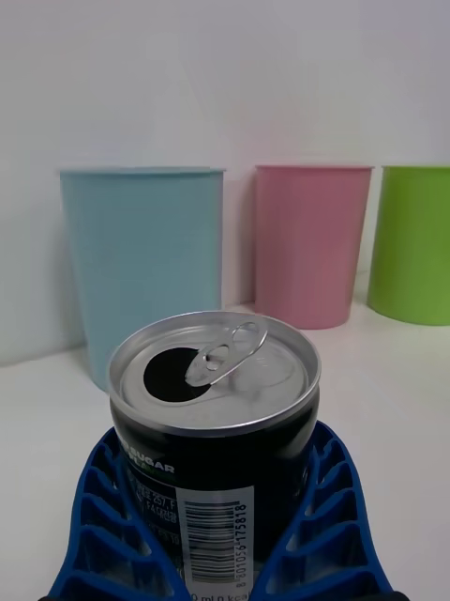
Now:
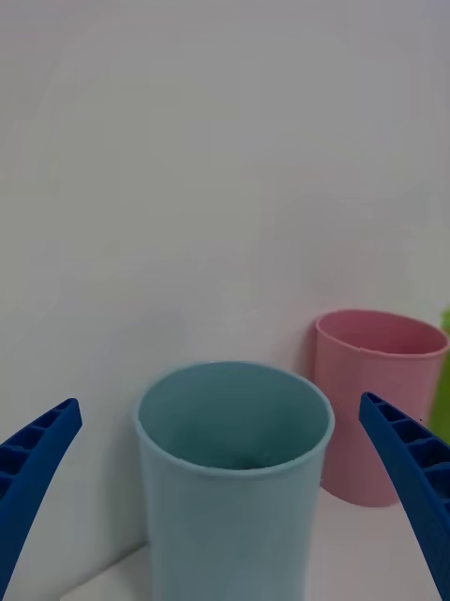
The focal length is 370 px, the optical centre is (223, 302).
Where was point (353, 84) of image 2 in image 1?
out of view
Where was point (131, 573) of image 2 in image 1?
[75, 355]
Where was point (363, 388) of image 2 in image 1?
[288, 210]
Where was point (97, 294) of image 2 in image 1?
[29, 81]
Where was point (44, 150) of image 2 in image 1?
out of view
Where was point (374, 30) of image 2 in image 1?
out of view
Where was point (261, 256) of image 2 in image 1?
[195, 86]
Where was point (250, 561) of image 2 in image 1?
[140, 274]
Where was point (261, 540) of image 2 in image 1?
[147, 252]
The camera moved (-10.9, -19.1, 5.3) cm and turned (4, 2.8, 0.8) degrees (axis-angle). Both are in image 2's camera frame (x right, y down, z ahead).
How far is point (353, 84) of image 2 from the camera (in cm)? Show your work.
Match in image 1: out of view, so can't triangulate
Depth by eye ~ 46.8 cm
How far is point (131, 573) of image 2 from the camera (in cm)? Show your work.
Match in image 1: (75, 355)
Lens distortion: small
With the camera's turn undone = (75, 355) rotated by (-4, -2.8, -0.8) degrees = (52, 385)
Shift in y = 385 - 573 = -188 px
Pixels from centre = 385 - 302 = 83 px
Depth = (focal length * move down - pixels from centre * move ahead) / shift = (370 * (-19.1) - 83 * 5.3) / (-188) = (-7067 - 439.9) / (-188) = -7506.9 / (-188) = 39.9 cm
